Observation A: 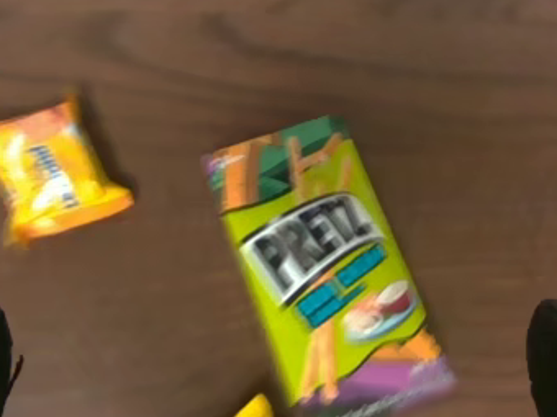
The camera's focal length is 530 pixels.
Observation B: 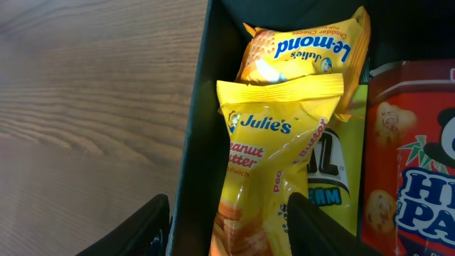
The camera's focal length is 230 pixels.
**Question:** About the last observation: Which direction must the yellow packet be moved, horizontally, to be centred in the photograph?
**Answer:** left

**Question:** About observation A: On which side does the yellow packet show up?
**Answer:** left

